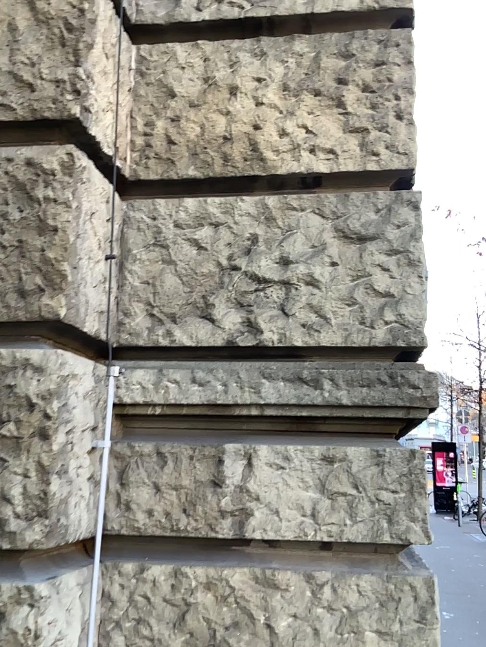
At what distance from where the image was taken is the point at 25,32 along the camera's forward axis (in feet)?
6.38

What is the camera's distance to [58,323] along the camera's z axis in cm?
191

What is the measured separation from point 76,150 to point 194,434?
2.68 feet

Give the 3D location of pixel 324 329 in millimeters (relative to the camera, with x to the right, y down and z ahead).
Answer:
(222, 18, 2099)

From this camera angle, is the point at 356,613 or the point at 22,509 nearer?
the point at 22,509

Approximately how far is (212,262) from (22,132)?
24.7 inches

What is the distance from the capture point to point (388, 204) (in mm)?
2148

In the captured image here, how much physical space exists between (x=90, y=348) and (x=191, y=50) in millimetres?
995

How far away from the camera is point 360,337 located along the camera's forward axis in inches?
81.8

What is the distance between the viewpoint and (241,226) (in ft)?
7.16

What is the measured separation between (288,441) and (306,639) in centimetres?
48

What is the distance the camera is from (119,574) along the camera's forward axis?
2.04 m

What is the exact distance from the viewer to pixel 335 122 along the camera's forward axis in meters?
2.19

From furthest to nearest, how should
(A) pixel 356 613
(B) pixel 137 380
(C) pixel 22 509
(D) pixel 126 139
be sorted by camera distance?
(D) pixel 126 139, (B) pixel 137 380, (A) pixel 356 613, (C) pixel 22 509

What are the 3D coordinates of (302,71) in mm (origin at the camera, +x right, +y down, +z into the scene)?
(178, -748, 2235)

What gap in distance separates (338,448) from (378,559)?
305mm

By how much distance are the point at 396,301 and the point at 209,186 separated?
65 centimetres

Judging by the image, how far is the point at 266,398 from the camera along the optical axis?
2.06m

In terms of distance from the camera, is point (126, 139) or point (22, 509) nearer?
point (22, 509)

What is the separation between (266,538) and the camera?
2.04 meters

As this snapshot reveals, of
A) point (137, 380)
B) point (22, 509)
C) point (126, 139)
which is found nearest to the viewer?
point (22, 509)

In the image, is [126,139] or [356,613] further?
[126,139]

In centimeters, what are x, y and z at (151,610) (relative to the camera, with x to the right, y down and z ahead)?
(-24, 74, 201)
